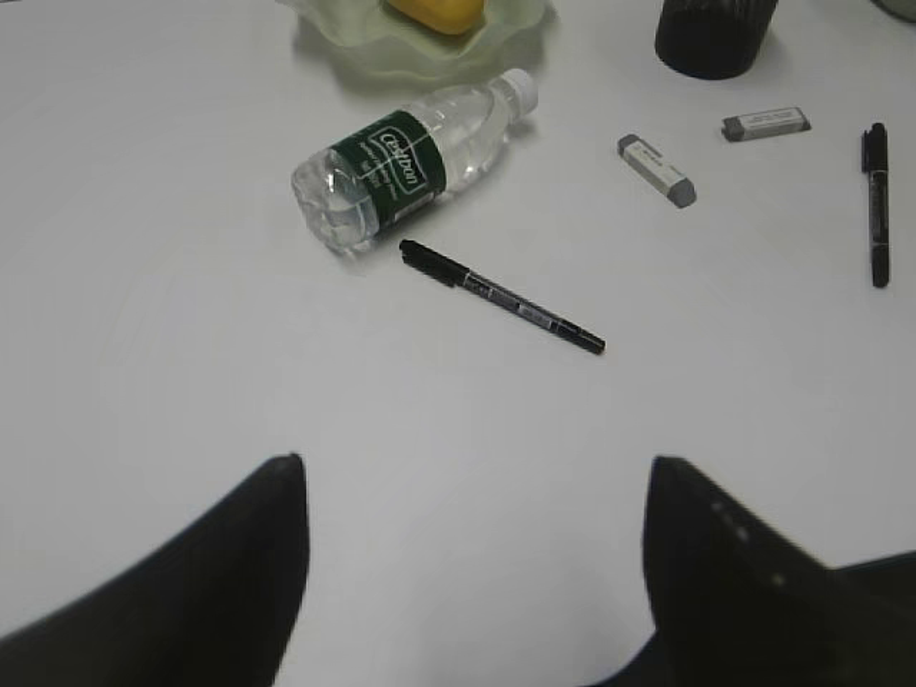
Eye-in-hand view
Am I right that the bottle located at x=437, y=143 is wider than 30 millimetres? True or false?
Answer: True.
